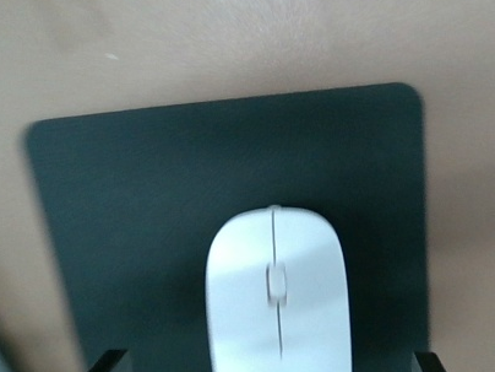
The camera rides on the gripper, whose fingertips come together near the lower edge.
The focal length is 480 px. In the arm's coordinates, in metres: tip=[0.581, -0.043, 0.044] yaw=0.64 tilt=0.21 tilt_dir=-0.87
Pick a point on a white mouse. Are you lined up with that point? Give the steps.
White mouse: pixel (278, 319)
Spot straight below the gripper: (276, 316)
Error right in the picture ≈ 0.002 m
Error up in the picture ≈ -0.001 m
Picture right, in the arm's axes = (cos(yaw), sin(yaw)) = (cos(0.64), sin(0.64)) = (0.802, 0.597)
Picture up, in the arm's axes = (-sin(yaw), cos(yaw)) = (-0.597, 0.802)
Move = error right * picture right + error up * picture up = 0.002 * (0.802, 0.597) + (-0.001) * (-0.597, 0.802) = (0.002, 0.000) m
Goal = tip + move = (0.581, -0.043) + (0.002, 0.000) = (0.583, -0.043) m
Length of the move = sqrt(0.002^2 + 0.000^2) = 0.002 m
Lined up (within 0.02 m)? 0.002 < 0.02, so yes
